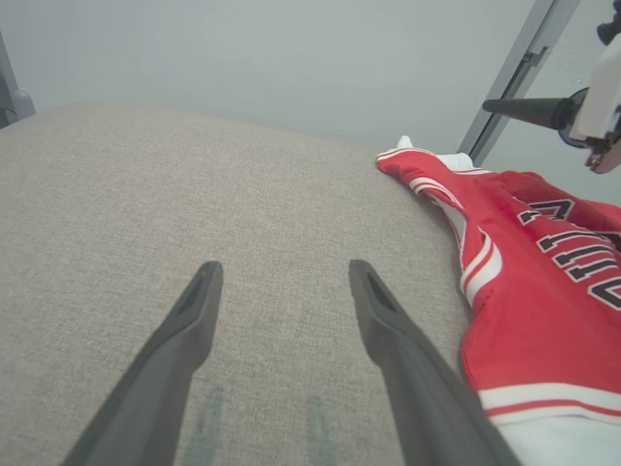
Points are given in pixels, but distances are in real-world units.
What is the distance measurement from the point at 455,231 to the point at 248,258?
0.176 meters

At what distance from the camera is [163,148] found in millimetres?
307

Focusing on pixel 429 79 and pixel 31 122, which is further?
pixel 429 79

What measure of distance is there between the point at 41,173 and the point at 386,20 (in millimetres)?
572

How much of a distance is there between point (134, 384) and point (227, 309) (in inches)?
4.77

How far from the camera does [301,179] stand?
0.303 metres

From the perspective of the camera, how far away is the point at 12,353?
140mm

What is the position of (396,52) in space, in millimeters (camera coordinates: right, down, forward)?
(156, -328, 598)

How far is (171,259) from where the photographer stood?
0.198 m

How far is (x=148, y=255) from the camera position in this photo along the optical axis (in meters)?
0.197

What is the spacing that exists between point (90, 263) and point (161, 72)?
1.879 ft

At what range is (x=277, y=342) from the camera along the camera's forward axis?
0.170 m

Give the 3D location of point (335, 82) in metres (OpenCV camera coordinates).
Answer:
(0.048, -0.289, 0.630)

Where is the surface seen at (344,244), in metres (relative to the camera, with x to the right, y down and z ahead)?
(0.025, 0.009, 0.239)

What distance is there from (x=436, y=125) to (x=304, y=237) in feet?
1.842

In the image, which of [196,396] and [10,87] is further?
[10,87]

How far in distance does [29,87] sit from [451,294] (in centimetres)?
88.7

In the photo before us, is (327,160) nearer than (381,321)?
No

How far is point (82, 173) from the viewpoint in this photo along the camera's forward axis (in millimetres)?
252

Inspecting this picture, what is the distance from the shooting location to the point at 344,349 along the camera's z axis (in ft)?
0.575

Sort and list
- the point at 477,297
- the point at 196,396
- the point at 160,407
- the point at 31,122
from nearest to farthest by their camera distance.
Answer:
the point at 160,407
the point at 196,396
the point at 477,297
the point at 31,122

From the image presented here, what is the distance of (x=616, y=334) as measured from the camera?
0.669ft

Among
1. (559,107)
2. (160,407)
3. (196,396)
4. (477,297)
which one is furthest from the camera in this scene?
(559,107)
